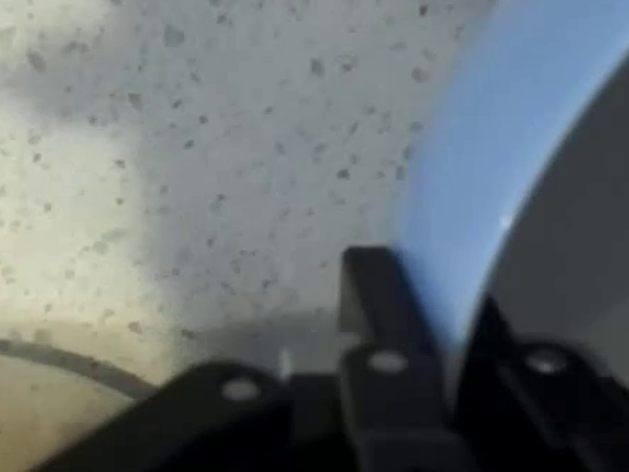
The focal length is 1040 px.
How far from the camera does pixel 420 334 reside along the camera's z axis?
14.1 centimetres

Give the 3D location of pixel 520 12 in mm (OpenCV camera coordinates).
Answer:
(29, -32, 150)

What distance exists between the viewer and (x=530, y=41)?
0.468 ft

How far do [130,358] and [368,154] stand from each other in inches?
2.89

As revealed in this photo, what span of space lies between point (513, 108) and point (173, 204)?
0.107 metres

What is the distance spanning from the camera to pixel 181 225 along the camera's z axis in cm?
23.2

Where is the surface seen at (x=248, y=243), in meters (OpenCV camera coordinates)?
(-0.015, 0.002, 0.237)

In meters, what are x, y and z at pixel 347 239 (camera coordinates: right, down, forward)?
(0.007, 0.001, 0.241)

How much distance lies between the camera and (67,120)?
217 mm

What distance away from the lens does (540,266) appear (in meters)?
0.196

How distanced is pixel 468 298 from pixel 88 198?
11.2 cm

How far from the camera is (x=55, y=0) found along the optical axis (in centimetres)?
20.7

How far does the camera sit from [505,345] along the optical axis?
0.448 ft

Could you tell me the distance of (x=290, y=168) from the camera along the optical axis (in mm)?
231

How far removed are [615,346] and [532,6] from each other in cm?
8.9

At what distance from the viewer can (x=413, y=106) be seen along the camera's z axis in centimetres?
23.1
